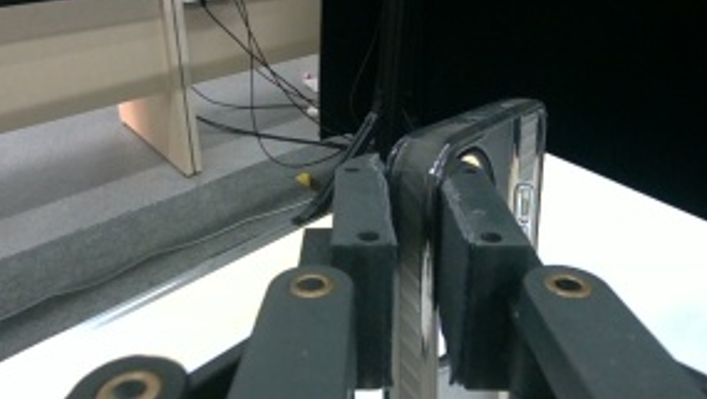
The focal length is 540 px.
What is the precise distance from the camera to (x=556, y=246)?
1.829 feet

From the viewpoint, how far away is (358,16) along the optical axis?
60.56 inches

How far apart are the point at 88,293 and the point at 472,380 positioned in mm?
1552

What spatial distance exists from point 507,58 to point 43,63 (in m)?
1.224

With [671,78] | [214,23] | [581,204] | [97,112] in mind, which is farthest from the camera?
[97,112]

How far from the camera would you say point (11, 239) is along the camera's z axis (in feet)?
5.278

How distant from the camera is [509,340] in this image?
0.260 ft

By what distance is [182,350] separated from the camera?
0.466m

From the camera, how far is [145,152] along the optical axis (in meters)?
2.033

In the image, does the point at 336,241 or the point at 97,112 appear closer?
the point at 336,241

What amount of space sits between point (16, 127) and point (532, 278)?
1.707 metres

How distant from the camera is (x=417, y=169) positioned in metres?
0.097

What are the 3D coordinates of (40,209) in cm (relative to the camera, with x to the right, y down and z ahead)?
(-99.3, 3.0, 172.3)

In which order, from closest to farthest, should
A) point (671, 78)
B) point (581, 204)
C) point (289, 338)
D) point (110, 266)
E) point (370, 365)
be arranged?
1. point (289, 338)
2. point (370, 365)
3. point (581, 204)
4. point (671, 78)
5. point (110, 266)

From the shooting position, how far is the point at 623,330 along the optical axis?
0.062 m

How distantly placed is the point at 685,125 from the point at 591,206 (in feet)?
2.084

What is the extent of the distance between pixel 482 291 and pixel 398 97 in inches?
61.95

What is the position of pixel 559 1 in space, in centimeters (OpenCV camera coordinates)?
(46.3, -44.6, 117.3)

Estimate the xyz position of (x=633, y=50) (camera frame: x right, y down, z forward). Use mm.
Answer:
(588, -312, 1097)

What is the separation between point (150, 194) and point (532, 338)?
187.0cm

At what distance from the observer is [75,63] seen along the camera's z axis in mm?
1483

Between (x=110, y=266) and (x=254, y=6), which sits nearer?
(x=110, y=266)

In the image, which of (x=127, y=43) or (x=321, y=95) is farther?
(x=321, y=95)
